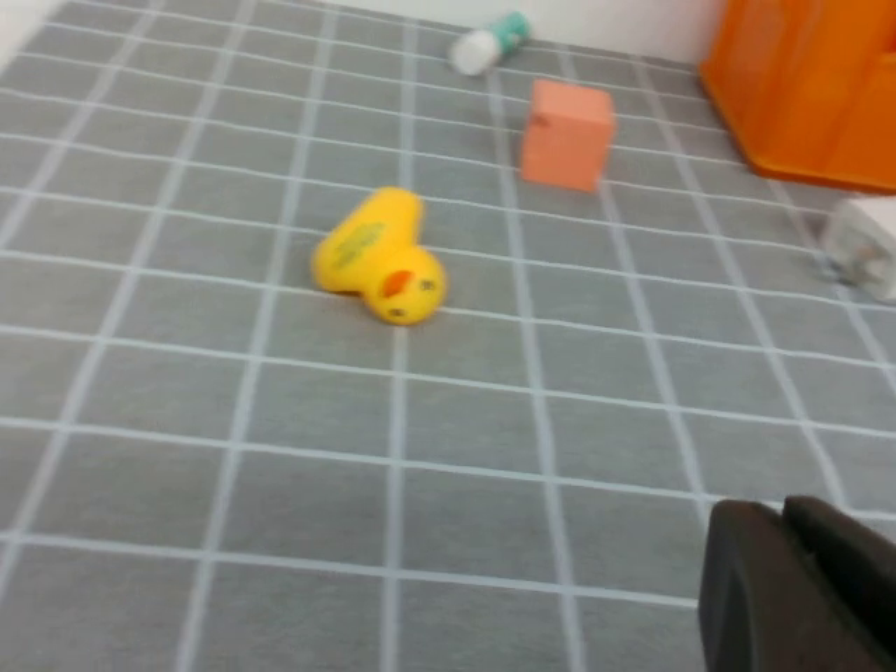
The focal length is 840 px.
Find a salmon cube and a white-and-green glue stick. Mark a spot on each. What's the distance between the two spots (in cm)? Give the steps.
Salmon cube: pixel (567, 133), depth ≈ 38.4 cm
White-and-green glue stick: pixel (489, 42), depth ≈ 47.9 cm
Gap across the image ≈ 8.1 cm
Depth gap = 47.9 - 38.4 = 9.5 cm
Distance = √(gap across the image² + depth gap²) = √(8.1² + 9.5²) = 12.5 cm
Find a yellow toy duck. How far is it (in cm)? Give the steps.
Position in the image: (380, 261)
Opposite edges: (346, 217), (433, 312)
Span in the image = √((433 - 346)² + (312 - 217)²) = 129 px
Physical span ≈ 4.5 cm
Depth = focal length · physical span / span in the image = 840 · 4.5 / 129 = 29.3 cm
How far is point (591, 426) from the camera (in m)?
0.28
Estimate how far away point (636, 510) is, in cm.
25.7
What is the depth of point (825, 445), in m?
0.29
